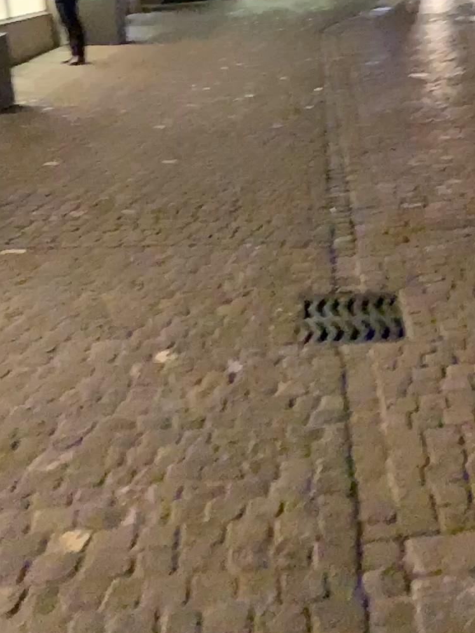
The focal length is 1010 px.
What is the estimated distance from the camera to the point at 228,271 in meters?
4.26

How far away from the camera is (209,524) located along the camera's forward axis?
245cm

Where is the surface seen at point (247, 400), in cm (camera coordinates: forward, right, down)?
(311, 3, 25)

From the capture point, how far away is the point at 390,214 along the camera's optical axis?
191 inches

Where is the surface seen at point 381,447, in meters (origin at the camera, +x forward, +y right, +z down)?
(2.75, 0.39, 0.36)

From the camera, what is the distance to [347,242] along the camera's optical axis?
4.50 meters

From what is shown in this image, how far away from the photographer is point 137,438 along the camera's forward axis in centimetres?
290

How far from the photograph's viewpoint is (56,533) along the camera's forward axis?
2450mm

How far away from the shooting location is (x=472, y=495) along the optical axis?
2.48 metres

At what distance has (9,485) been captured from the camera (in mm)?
2681

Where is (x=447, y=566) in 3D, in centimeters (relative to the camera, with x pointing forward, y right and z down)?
(222, 46, 55)

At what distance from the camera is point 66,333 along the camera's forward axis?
3.70m
